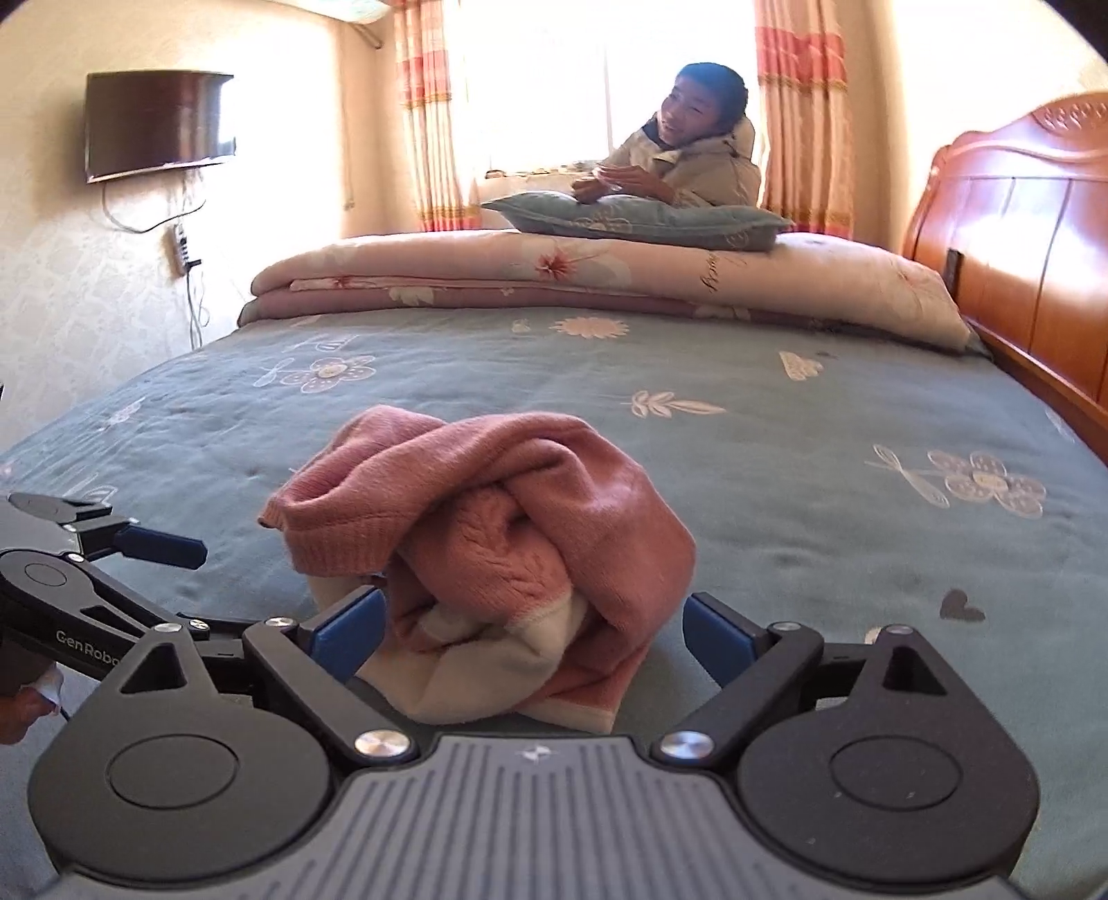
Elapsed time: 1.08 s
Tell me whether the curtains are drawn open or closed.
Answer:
The curtains are drawn open.
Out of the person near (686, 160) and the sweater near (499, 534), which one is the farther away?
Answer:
the person
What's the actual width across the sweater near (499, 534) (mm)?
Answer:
145 mm
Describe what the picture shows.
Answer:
A bedroom seen from a gripper's camera, with a pink and white knit garment bunched up on a floral bed cover, a person in a light jacket at the far side, a wall-mounted TV and a wooden headboard.
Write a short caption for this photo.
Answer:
A gripper faces a crumpled knit garment on a bed while someone leans on a pillow by the window.
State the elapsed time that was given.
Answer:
The elapsed time is 1.08 s.
